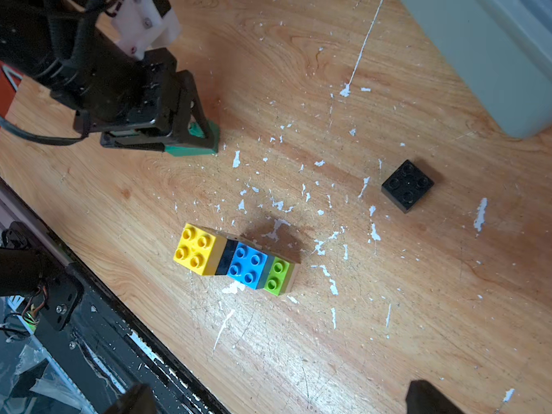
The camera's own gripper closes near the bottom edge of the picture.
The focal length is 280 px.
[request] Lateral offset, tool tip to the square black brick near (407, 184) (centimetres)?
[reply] Taken left-right from the claw, the square black brick near (407, 184) is located 11.3 centimetres right.
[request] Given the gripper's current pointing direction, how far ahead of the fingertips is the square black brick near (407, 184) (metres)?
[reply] To be level with the square black brick near (407, 184), the gripper must still advance 0.181 metres.
